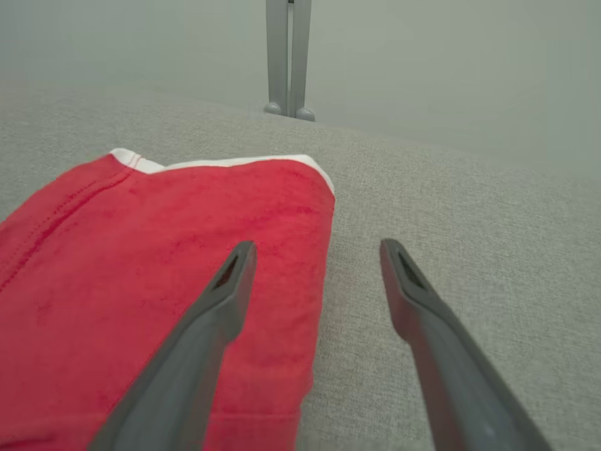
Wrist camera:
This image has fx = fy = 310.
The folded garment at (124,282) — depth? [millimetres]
127 mm.
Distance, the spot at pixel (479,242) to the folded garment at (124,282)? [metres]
0.220 m.
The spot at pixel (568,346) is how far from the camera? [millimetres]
166 mm.
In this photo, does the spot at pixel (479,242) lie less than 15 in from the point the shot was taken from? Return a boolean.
True
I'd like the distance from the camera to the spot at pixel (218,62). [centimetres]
61.4 cm.
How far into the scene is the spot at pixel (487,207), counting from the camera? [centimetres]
24.8 cm.
